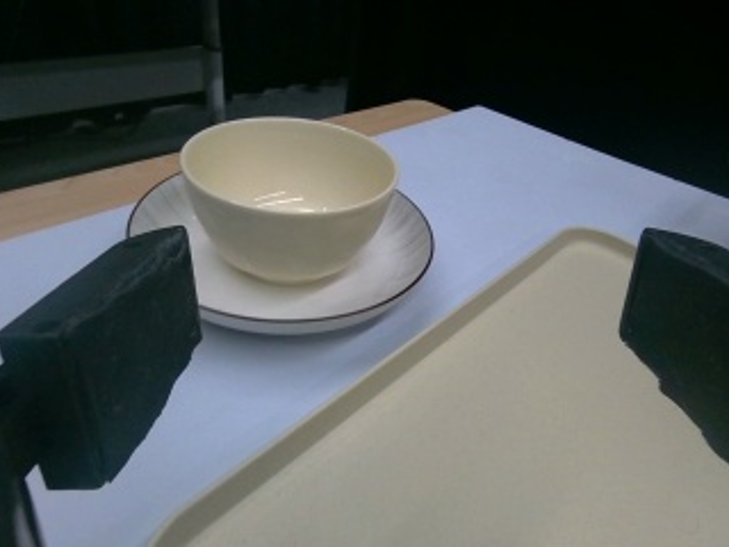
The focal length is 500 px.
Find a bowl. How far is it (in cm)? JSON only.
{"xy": [290, 176], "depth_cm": 33.5}
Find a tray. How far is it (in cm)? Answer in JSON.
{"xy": [509, 438], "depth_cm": 23.0}
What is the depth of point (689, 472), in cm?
22.7
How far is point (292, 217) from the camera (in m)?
0.232
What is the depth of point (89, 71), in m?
1.475
